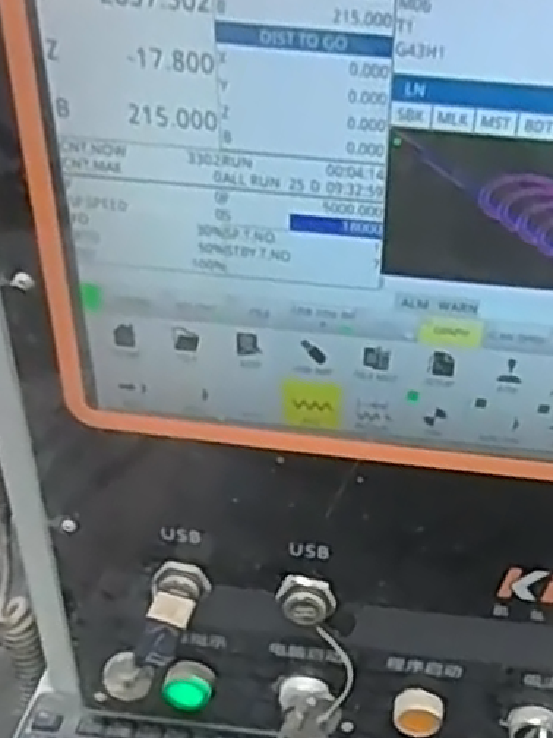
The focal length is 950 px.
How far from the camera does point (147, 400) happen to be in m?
0.482

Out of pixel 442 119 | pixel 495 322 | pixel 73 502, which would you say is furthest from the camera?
pixel 73 502

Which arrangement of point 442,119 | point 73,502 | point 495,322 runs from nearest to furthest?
point 442,119 → point 495,322 → point 73,502

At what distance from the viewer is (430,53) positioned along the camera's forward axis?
374mm

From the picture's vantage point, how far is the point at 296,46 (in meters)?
0.383

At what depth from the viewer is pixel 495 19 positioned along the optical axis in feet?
1.194

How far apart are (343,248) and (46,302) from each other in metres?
0.138

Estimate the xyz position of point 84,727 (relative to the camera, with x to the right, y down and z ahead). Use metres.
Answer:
(-0.130, 0.241, 0.626)

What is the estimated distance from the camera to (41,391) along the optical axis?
47.4 cm

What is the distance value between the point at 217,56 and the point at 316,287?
3.96 inches

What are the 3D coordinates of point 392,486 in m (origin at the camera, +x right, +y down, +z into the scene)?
(0.058, 0.059, 0.468)

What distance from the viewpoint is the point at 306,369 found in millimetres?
457

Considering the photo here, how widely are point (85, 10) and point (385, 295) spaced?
0.159 m

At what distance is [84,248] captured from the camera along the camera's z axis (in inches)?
17.56

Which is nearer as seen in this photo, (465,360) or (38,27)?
(38,27)

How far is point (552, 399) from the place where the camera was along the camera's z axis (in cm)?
44.0

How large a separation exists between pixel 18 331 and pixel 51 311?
0.066ft

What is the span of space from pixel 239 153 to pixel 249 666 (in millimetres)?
363

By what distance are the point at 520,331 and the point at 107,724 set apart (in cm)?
39.1

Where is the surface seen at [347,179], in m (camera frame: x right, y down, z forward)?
(0.030, -0.076, 0.406)

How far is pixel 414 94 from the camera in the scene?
15.09 inches

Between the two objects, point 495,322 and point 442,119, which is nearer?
point 442,119
